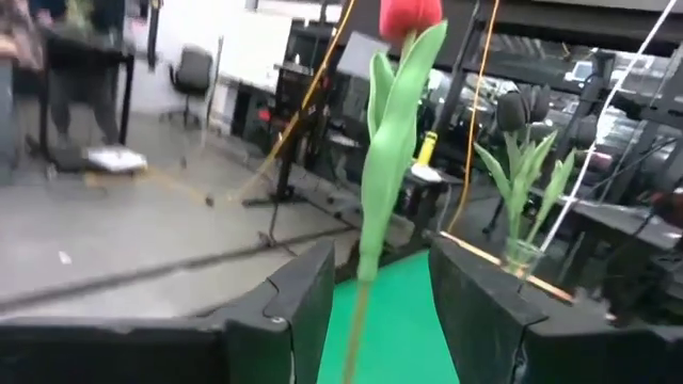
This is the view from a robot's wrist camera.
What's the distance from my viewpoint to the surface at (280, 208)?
I'd say 2955 millimetres.
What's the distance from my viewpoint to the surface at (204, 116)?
I'd say 4617 millimetres.
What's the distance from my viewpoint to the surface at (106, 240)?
I'd say 1823 millimetres.
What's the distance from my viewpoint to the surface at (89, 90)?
I'd say 2527 millimetres.
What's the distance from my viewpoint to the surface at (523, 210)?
I'd say 434 millimetres.
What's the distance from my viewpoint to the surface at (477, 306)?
I'd say 71 millimetres.
